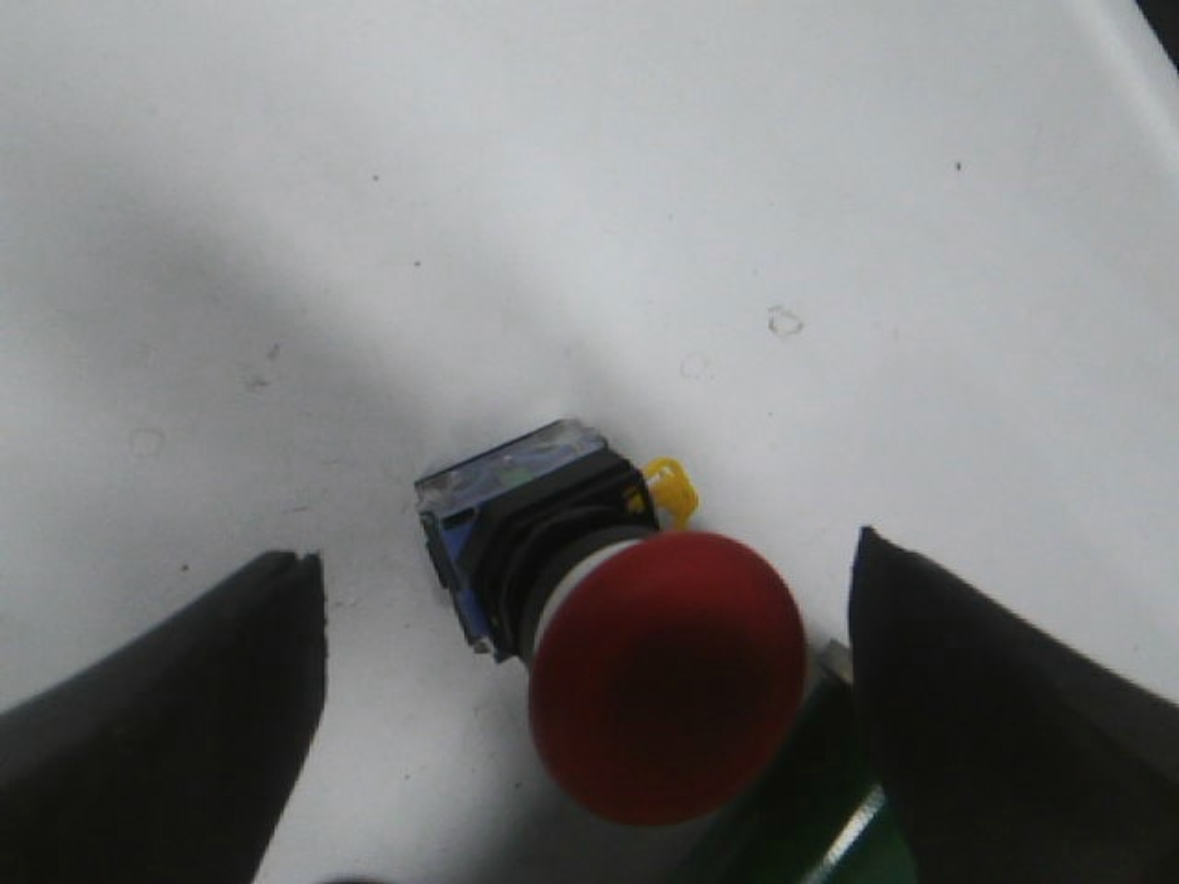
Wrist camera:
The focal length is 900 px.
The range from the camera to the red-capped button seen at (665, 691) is 11.3 centimeters.
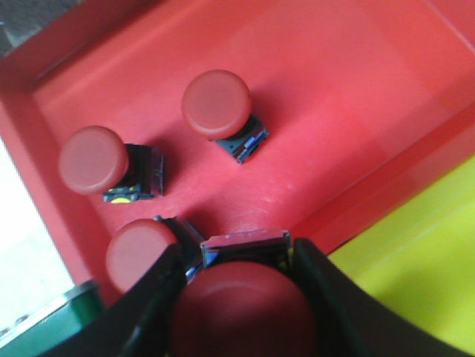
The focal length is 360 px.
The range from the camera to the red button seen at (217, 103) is 19.4 centimeters.
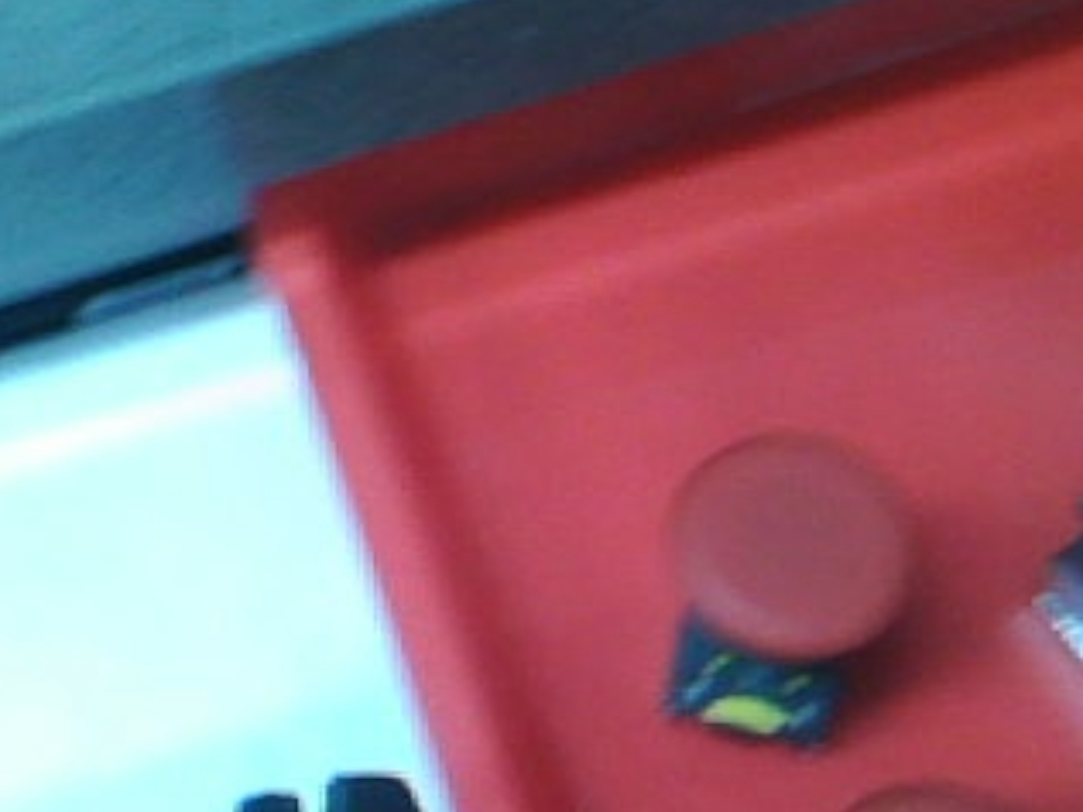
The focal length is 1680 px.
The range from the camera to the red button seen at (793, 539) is 26.8 centimeters.
